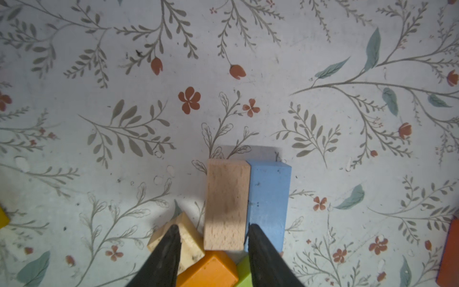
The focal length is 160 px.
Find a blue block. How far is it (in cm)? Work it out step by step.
Position in the image: (270, 173)
Endpoints: (248, 204), (287, 207)
Size in the image = sqrt((287 - 248)^2 + (207 - 204)^2) = 39 px
True size: about 2.9 cm
Distance from the camera = focal length * true size / size in the image = 160 * 2.9 / 39 = 11.9 cm
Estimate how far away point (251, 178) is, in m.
0.112
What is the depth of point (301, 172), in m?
0.128
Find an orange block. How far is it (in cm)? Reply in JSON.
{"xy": [214, 272], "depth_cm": 11.8}
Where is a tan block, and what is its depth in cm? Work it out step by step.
Position in the image: (228, 173)
Endpoints: (224, 249), (229, 160)
Size in the image = sqrt((229 - 224)^2 + (249 - 160)^2) = 89 px
True size: about 6.1 cm
Distance from the camera = focal length * true size / size in the image = 160 * 6.1 / 89 = 11.0 cm
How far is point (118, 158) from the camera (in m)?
0.118
